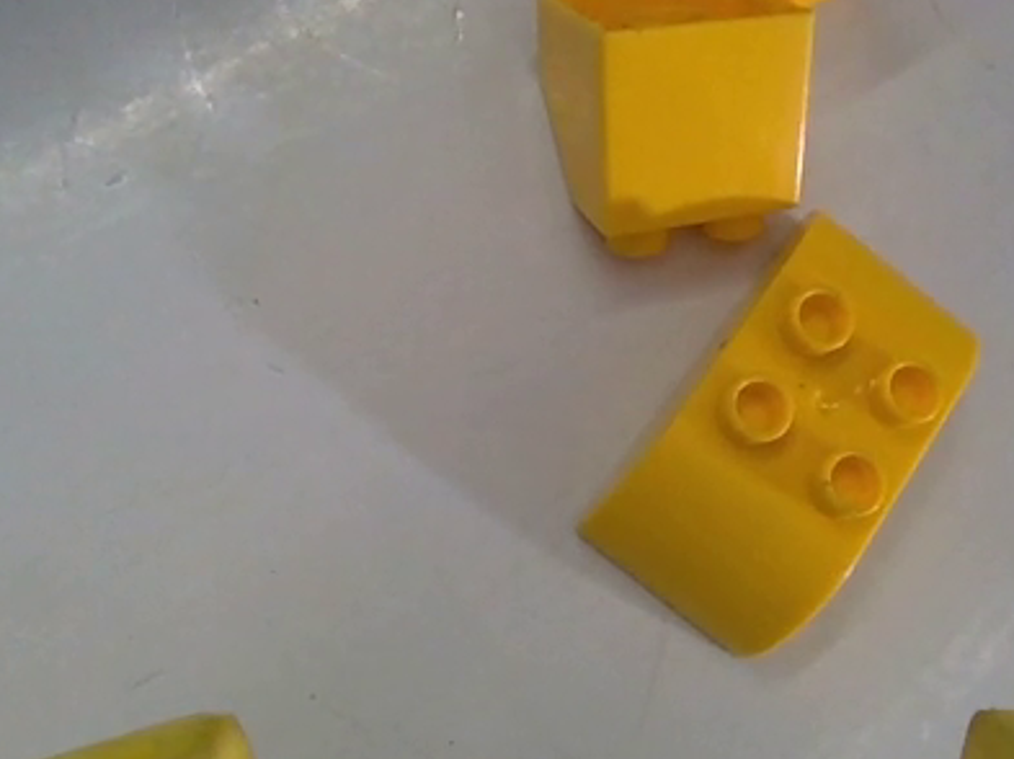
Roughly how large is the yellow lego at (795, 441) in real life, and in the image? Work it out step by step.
Actual span ≈ 5.8 cm
Edges: (673, 605), (911, 287)
Apparent span = √((911 - 673)² + (605 - 287)²) = 397 px
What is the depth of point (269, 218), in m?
0.148
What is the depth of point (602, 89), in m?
0.136
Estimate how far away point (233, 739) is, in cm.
9.0
